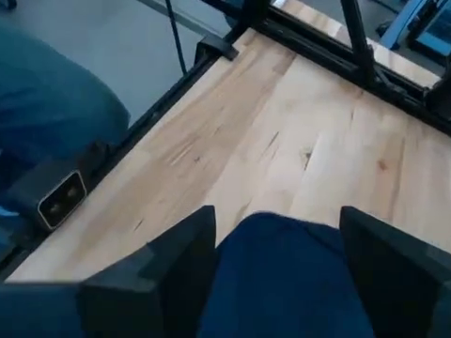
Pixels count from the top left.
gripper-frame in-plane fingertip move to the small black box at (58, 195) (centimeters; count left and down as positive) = (16.4, 5.0)
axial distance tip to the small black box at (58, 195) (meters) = 0.123
